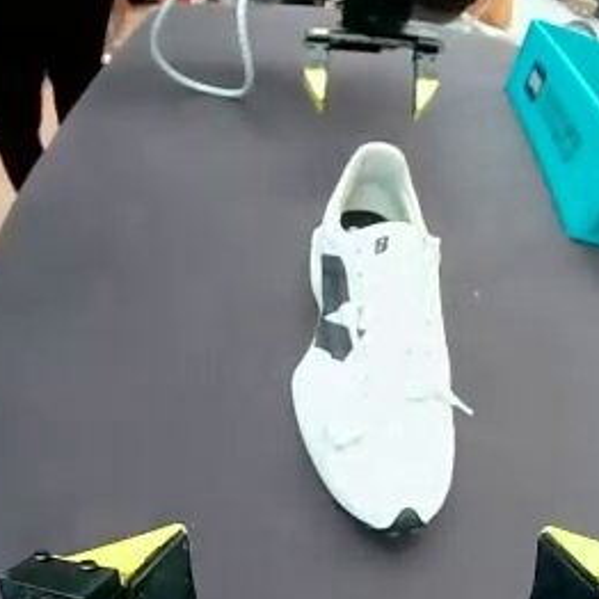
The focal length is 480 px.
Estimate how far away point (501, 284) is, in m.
0.464
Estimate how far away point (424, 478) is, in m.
0.295
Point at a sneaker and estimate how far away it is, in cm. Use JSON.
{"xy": [373, 403], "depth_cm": 30.6}
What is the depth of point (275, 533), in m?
0.319
